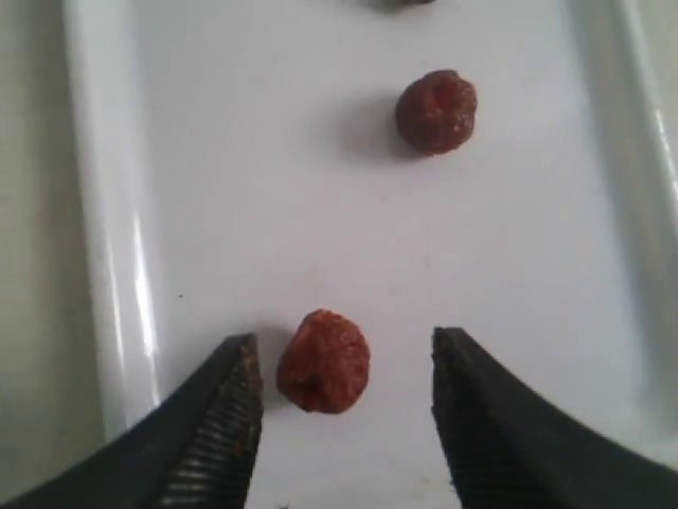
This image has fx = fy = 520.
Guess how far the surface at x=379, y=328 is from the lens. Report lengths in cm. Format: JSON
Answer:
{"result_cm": 17.3}
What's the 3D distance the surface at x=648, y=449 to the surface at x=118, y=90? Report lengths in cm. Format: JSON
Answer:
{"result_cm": 21.1}
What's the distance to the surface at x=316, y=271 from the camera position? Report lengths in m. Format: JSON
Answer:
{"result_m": 0.173}
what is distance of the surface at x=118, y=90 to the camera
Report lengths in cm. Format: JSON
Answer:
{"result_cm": 17.2}
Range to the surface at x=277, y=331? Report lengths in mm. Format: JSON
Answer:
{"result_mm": 169}
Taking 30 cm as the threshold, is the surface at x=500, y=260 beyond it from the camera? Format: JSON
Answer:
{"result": false}
